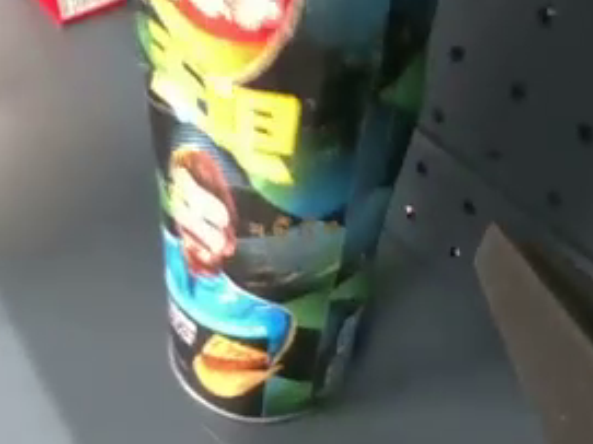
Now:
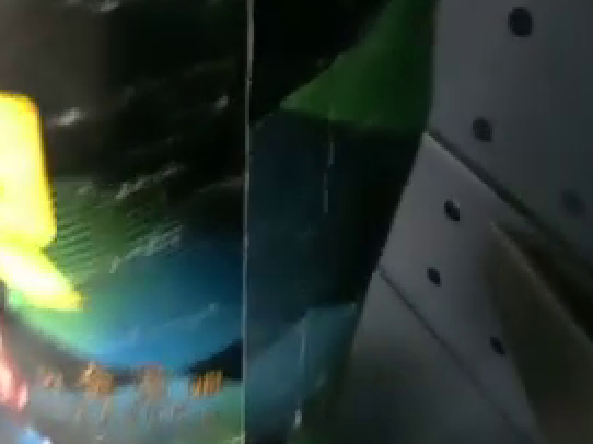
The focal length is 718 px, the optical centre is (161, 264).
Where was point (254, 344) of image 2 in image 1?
[352, 205]
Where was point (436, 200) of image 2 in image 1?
[414, 159]
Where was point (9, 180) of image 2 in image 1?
[271, 133]
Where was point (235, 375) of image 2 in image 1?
[342, 223]
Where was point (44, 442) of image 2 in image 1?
[229, 283]
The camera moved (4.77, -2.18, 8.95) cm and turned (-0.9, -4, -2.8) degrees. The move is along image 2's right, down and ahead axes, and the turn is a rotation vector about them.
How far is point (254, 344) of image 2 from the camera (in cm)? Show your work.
In image 1: (352, 205)
Lens distortion: small
Corrected for the turn = (352, 205) rotated by (0.9, 4, 2.8) degrees = (410, 203)
Parallax in x = 410 - 254 = 156 px
Pixels from centre = 410 - 161 = 249 px
Depth = (focal length · move right - pixels from centre · move ahead) / parallax = (718 · 4.77 - 249 · 8.95) / 156 = (3424.86 - 2228.55) / 156 = 1196.31 / 156 = 7.7 cm
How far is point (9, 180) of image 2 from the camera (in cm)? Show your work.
In image 1: (271, 133)
Lens distortion: small
Corrected for the turn = (271, 133) rotated by (0.9, 4, 2.8) degrees = (330, 126)
Parallax in x = 330 - 9 = 321 px
Pixels from centre = 330 - 161 = 169 px
Depth = (focal length · move right - pixels from centre · move ahead) / parallax = (718 · 4.77 - 169 · 8.95) / 321 = (3424.86 - 1512.55) / 321 = 1912.31 / 321 = 6.0 cm
